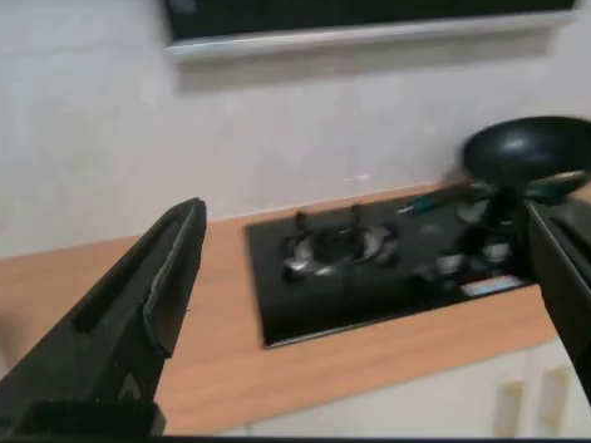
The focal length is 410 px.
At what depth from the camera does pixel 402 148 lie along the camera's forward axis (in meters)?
1.036

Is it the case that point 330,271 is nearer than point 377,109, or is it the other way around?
point 330,271

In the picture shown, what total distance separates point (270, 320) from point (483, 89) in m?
0.813

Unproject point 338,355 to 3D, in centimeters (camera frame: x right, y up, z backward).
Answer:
(5.6, -17.5, -53.2)

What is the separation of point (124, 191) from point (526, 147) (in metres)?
0.901

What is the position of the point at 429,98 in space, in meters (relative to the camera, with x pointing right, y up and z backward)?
(0.335, 0.306, -0.998)

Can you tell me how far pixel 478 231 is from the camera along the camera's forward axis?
770 millimetres

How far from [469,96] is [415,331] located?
0.717 m

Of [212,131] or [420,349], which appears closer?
[420,349]

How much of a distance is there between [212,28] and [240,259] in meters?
0.429

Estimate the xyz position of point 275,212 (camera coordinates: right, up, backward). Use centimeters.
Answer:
(-4.5, 2.0, -98.8)

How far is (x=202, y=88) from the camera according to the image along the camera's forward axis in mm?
893

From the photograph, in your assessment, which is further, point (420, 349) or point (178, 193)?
point (178, 193)

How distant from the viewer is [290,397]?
0.485 meters

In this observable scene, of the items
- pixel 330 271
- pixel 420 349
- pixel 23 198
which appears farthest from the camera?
pixel 23 198

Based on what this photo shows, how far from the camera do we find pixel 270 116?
3.091ft

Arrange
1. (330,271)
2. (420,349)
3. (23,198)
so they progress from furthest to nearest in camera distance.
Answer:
1. (23,198)
2. (330,271)
3. (420,349)

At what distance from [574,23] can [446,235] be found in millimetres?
604

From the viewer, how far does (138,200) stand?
967 millimetres

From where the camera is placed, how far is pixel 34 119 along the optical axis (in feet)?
2.836

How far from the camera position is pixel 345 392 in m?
0.487

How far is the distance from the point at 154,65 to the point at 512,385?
34.10 inches

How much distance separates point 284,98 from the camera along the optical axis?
93.1 cm
